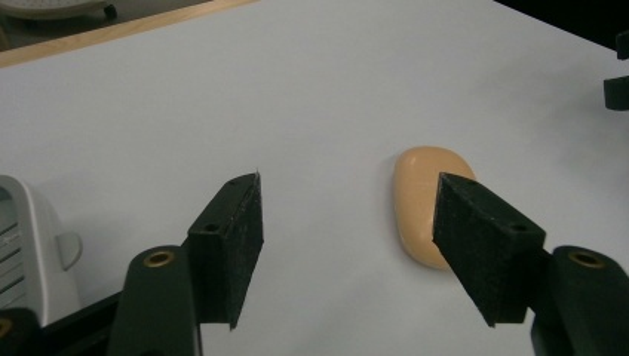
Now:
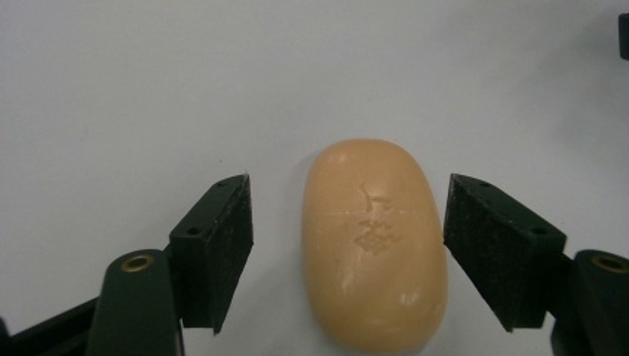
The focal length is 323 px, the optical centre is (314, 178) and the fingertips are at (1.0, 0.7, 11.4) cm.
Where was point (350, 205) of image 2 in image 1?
[417, 197]
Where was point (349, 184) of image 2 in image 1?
[416, 181]
